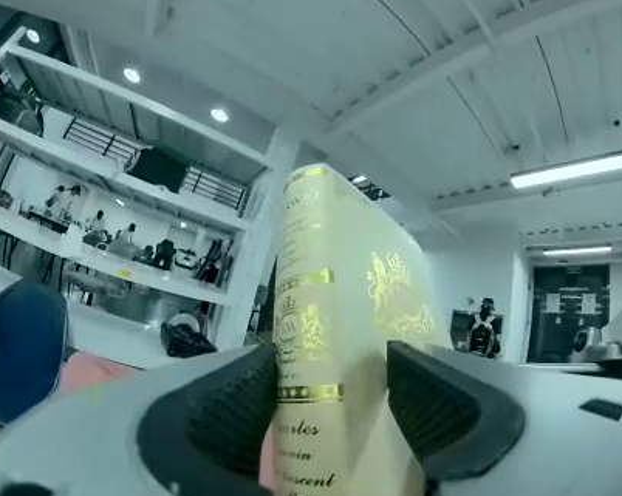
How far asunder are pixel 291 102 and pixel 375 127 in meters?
0.885

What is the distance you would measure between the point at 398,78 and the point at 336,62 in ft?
1.692

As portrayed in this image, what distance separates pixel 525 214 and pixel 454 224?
120.3 centimetres

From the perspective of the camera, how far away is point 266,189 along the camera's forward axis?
4.734 feet

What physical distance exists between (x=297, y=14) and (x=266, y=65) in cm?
60.1

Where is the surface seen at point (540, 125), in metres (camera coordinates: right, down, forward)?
(2.032, -1.064, 1.346)

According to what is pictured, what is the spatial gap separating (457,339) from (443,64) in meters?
3.992

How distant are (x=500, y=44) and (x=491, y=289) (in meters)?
3.625

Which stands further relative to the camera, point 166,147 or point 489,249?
point 489,249

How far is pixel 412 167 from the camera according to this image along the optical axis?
2650 millimetres

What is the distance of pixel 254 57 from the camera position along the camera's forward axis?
1.653 m

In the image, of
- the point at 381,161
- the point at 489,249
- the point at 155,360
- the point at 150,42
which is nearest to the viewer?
the point at 155,360

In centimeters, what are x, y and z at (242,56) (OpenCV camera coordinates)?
(-64.5, -167.7, 165.8)

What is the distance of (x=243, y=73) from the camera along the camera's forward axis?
5.861ft

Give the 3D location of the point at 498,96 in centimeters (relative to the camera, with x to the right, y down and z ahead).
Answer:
(148.2, -119.5, 129.2)

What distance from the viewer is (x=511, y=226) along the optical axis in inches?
123.95

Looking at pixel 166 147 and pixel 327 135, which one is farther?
pixel 327 135

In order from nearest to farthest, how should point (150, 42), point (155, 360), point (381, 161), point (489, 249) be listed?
point (155, 360) < point (150, 42) < point (381, 161) < point (489, 249)

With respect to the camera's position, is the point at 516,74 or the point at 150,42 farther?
the point at 150,42

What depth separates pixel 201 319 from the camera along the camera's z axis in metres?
1.780

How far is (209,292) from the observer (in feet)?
3.921

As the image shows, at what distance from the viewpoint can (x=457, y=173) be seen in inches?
97.06

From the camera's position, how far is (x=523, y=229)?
3205 mm
